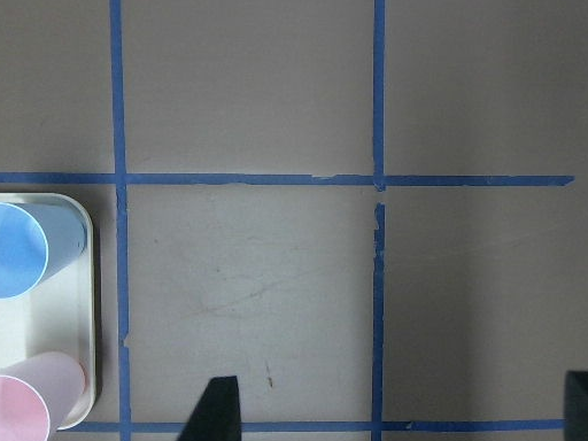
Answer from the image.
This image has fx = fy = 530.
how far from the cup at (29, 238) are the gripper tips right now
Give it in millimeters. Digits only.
448
